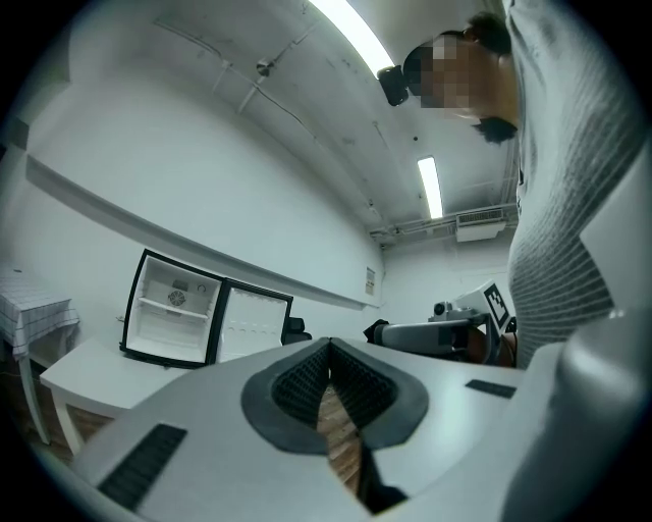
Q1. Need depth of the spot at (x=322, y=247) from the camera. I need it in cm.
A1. 217.8 centimetres

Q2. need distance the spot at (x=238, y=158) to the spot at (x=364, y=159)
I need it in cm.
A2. 175.0 centimetres

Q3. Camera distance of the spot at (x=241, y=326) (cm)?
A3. 69.3 centimetres

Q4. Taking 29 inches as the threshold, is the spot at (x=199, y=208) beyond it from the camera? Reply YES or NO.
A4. YES

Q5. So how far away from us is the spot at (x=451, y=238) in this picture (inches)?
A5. 119.3 inches

